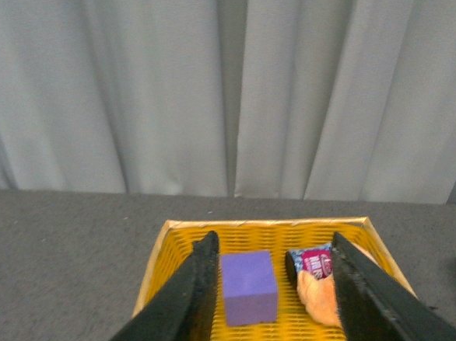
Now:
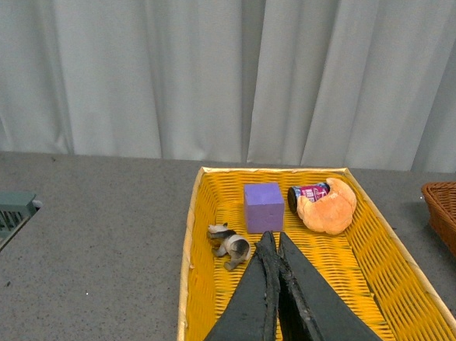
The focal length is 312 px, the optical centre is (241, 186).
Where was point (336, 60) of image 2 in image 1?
[353, 67]
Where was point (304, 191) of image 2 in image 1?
[308, 260]
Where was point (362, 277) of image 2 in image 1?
out of view
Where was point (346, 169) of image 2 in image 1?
[366, 219]
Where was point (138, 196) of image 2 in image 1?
[84, 258]
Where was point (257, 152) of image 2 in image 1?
[248, 185]
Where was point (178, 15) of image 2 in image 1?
[127, 6]
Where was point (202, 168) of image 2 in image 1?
[167, 223]
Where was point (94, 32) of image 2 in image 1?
[11, 33]
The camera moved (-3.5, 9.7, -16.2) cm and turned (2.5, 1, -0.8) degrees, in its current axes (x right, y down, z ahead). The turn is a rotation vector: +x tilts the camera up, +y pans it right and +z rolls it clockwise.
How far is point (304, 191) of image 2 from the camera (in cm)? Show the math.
In image 1: (308, 260)
Lens distortion: small
Corrected for the turn = (308, 260) rotated by (-2.5, -1, 0.8) degrees = (302, 275)
Parallax in y = 275 - 191 = 84 px
Pixels from centre = 275 - 186 = 89 px
Depth = (focal length * move down - pixels from centre * move ahead) / parallax = (312 * 9.7 - 89 * (-16.2)) / 84 = (3026.4 - (-1441.8)) / 84 = 4468.2 / 84 = 53.2 cm
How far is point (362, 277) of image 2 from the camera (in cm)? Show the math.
In image 1: out of view, so can't triangulate
Estimated depth: about 43.8 cm
